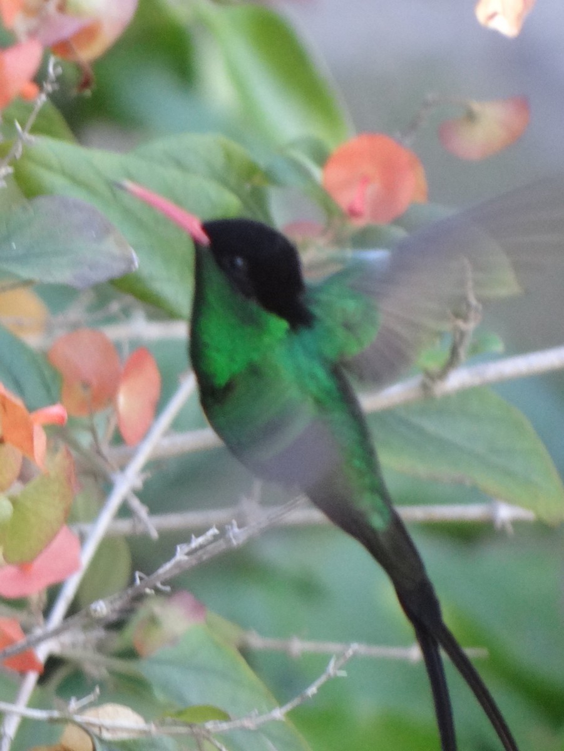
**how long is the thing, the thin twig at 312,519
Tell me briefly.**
9.1 centimeters, roughly.

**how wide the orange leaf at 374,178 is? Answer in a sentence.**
It measures about 2.0 centimeters.

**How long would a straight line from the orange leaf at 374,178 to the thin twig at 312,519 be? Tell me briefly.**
About 7.0 centimeters.

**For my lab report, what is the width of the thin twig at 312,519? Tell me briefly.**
The thin twig at 312,519: about 0.5 centimeters.

